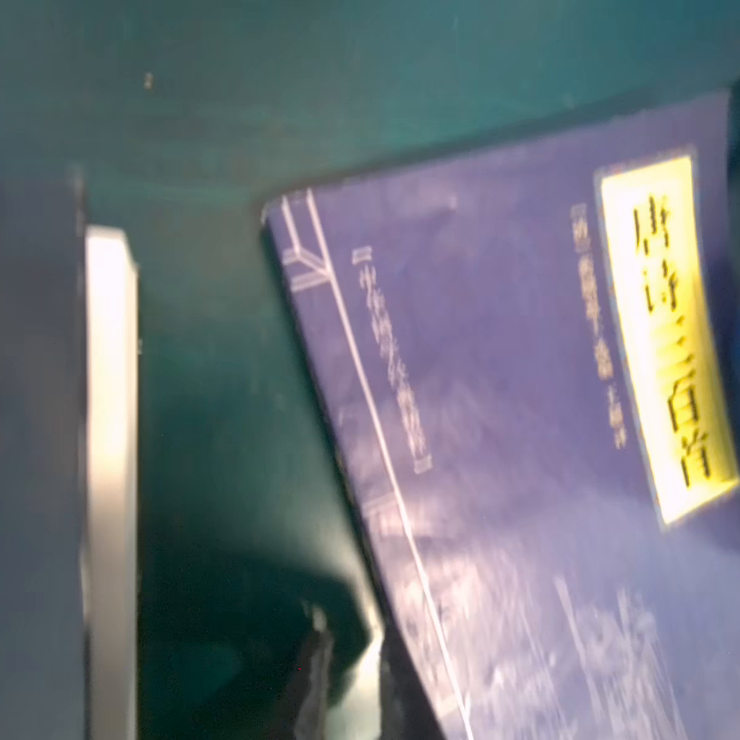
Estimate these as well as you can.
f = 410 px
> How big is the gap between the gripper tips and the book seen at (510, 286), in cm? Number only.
8.4
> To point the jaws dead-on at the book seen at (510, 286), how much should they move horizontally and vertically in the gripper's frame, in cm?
right 4.0, up 6.0
